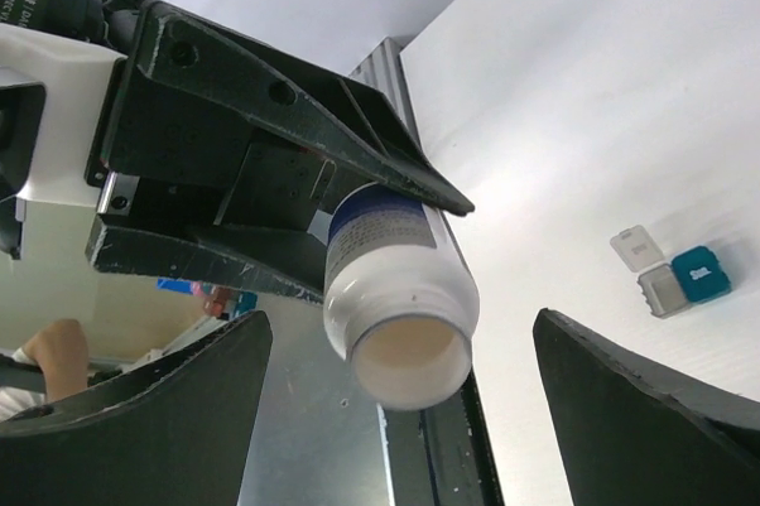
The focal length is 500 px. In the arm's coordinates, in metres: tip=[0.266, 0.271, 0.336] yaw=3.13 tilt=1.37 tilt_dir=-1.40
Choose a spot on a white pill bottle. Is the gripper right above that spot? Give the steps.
White pill bottle: pixel (398, 289)
Spot straight below the gripper: (401, 320)
Error right in the image ~ 0.009 m
Error up in the image ~ 0.005 m
Image right, in the arm's axes = (cos(yaw), sin(yaw)) = (cos(3.13), sin(3.13)) = (-1.000, 0.012)
Image up, in the arm's axes = (-sin(yaw), cos(yaw)) = (-0.012, -1.000)
Move = error right * image right + error up * image up = 0.009 * (-1.000, 0.012) + 0.005 * (-0.012, -1.000) = (-0.009, -0.005) m
New position = tip + move = (0.266, 0.271) + (-0.009, -0.005) = (0.257, 0.266) m
Length of the move = sqrt((-0.009)**2 + (-0.005)**2) = 0.010 m
Lined up (within 0.02 m)? 0.010 < 0.02, so yes
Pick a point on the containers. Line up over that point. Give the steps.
Containers: pixel (682, 279)
Spot straight below the gripper: (401, 320)
Error right in the image ~ 0.017 m
Error up in the image ~ 0.094 m
Image right, in the arm's axes = (cos(yaw), sin(yaw)) = (cos(3.13), sin(3.13)) = (-1.000, 0.012)
Image up, in the arm's axes = (-sin(yaw), cos(yaw)) = (-0.012, -1.000)
Move = error right * image right + error up * image up = 0.017 * (-1.000, 0.012) + 0.094 * (-0.012, -1.000) = (-0.018, -0.094) m
New position = tip + move = (0.266, 0.271) + (-0.018, -0.094) = (0.248, 0.177) m
Length of the move = sqrt((-0.018)**2 + (-0.094)**2) = 0.096 m
Lined up before the move (within 0.02 m)? 0.096 >= 0.02, so no
